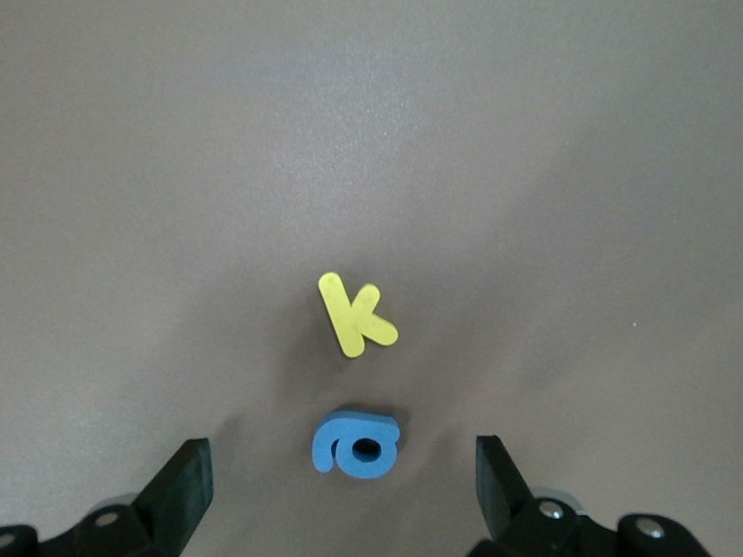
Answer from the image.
TCP to the small blue letter along tool axis:
9 millimetres
the small blue letter lateral offset from jaws:
Right 4 millimetres
